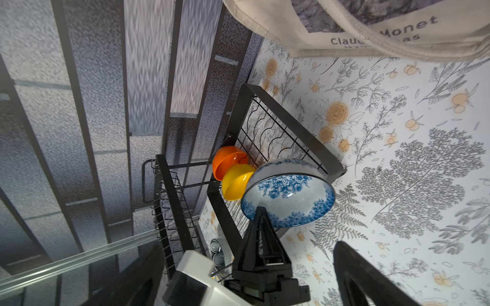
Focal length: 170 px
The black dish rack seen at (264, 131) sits 0.348 m from the gripper's fingertips.
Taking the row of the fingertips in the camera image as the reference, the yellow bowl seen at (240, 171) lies above it.
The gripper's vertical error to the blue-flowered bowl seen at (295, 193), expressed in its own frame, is 0.083 m down.
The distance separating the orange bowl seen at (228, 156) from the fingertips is 0.385 m.
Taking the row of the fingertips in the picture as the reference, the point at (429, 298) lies below it.
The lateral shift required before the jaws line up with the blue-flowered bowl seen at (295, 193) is 0.073 m to the right.
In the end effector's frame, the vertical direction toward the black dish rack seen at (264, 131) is down.
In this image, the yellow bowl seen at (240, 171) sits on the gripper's left.
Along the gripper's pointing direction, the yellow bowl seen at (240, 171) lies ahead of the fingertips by 0.299 m.
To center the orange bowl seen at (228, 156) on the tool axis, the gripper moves 0.055 m to the left and 0.129 m down.
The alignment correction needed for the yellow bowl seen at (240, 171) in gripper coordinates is 0.019 m to the left and 0.137 m down.
